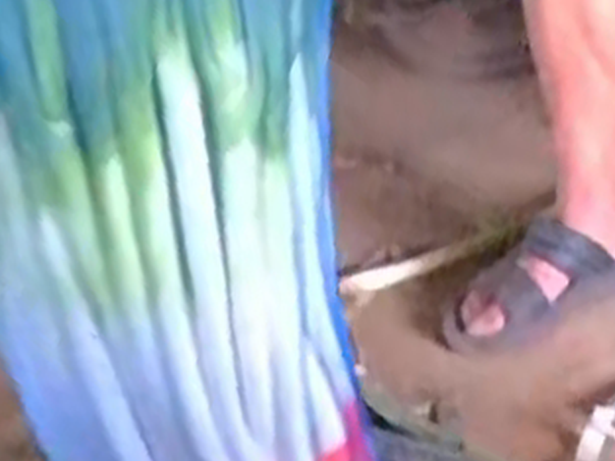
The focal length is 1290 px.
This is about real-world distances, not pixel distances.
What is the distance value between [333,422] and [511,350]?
37.5 cm

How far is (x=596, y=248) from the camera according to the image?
1.42m

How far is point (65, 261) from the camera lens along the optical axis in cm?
92.8

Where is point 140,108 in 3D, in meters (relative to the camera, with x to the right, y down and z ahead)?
(-0.109, -0.080, 0.858)

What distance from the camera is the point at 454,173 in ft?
6.68

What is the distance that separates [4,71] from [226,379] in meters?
0.28

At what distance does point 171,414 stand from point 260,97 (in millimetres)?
252

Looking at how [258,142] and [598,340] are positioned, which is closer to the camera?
[258,142]

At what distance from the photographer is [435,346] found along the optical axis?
4.528 feet

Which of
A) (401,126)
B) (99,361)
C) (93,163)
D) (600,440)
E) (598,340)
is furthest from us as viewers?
(401,126)

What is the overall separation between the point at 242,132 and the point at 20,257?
7.44 inches

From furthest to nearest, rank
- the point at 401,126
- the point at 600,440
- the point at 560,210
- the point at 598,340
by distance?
the point at 401,126 → the point at 560,210 → the point at 598,340 → the point at 600,440

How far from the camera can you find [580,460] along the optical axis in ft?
3.74

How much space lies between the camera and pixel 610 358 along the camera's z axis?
1331 mm

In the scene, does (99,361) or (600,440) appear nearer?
(99,361)

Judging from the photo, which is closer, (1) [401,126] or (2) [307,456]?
(2) [307,456]

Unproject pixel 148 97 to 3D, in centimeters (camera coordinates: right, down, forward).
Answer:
(-10.3, -8.7, 85.3)

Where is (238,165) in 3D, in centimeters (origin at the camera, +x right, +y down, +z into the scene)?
(-4.7, -4.5, 89.7)

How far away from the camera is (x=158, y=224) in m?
0.90

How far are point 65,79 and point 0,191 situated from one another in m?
0.12

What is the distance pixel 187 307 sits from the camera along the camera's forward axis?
0.94 metres

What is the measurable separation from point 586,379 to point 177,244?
1.912 feet

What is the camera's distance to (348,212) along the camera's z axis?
161.5 cm
